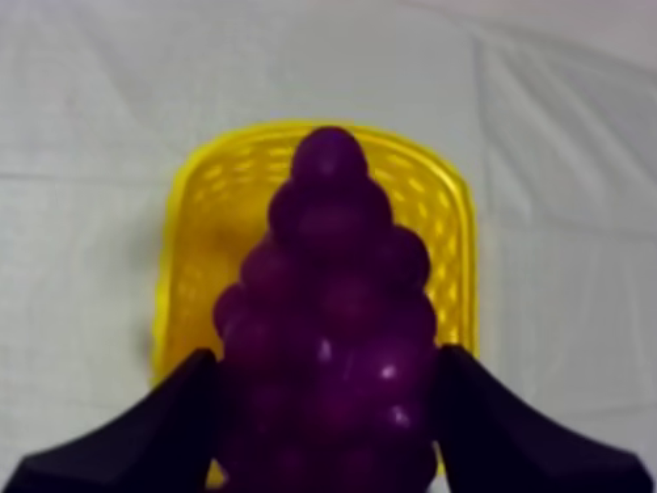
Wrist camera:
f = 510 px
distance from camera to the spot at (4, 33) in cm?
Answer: 34.9 centimetres
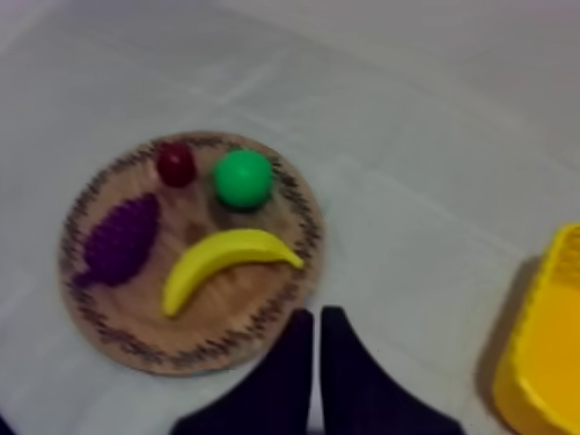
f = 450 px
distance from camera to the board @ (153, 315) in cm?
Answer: 43.9 centimetres
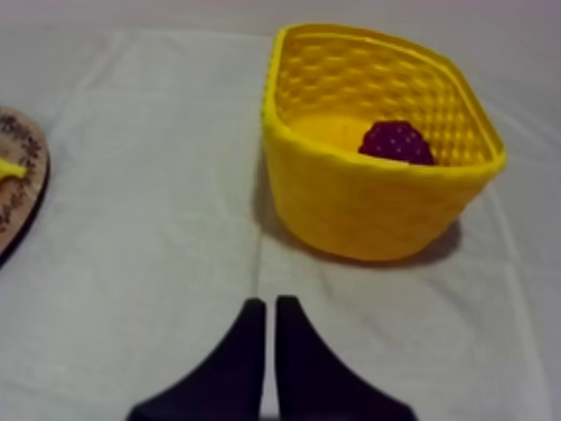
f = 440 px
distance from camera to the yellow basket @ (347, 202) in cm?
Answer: 27.1 centimetres
